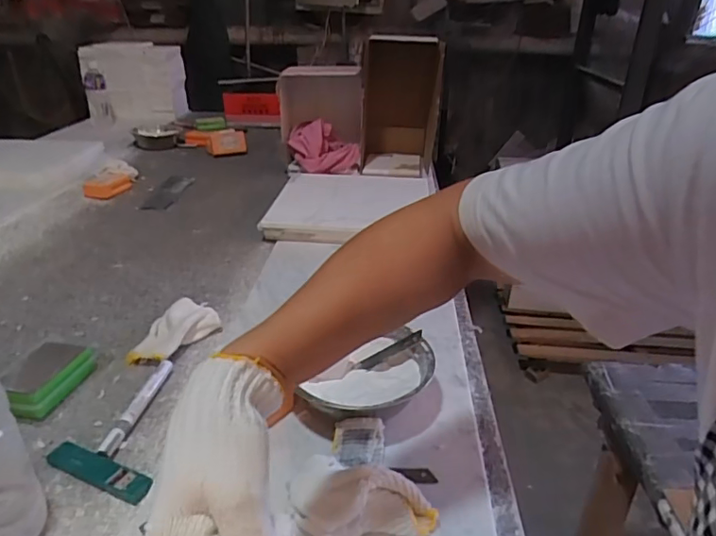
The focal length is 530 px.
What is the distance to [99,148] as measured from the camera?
56.23 inches

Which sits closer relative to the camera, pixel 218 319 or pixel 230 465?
pixel 230 465

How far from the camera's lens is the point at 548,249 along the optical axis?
313 millimetres

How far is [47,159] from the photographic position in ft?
4.312

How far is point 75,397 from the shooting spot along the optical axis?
0.588m

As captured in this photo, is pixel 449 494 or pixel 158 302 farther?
pixel 158 302

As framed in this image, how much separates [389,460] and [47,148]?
127.5 cm

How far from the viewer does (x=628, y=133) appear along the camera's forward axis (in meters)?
0.273

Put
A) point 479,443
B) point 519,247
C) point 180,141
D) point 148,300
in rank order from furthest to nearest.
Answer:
point 180,141, point 148,300, point 479,443, point 519,247

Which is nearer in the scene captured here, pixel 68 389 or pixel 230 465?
pixel 230 465

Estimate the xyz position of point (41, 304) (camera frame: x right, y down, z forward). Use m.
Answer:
(-0.453, 0.052, 0.760)

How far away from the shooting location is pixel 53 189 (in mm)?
1214

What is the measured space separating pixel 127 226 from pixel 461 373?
697mm

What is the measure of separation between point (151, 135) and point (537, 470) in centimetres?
144.2

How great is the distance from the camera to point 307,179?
3.805ft

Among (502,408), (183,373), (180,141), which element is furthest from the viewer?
(502,408)

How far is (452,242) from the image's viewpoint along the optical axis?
37.5 cm

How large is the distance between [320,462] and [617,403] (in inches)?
20.64

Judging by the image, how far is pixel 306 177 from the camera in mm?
1173

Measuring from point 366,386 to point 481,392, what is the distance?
5.72 inches

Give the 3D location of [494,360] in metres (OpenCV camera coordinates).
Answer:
(0.504, 0.340, 1.963)

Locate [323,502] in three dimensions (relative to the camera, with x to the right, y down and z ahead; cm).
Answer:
(-2.8, 19.1, 43.3)

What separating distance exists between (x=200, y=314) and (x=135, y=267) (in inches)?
8.50
